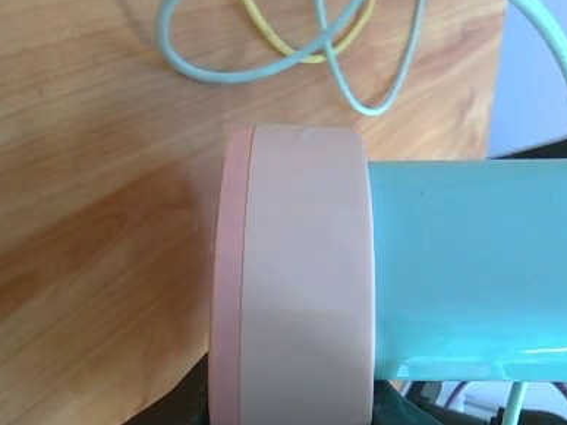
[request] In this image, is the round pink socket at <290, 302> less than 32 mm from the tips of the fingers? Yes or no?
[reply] No.
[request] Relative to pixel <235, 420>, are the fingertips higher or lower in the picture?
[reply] Higher.
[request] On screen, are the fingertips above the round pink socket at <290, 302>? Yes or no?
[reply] No.
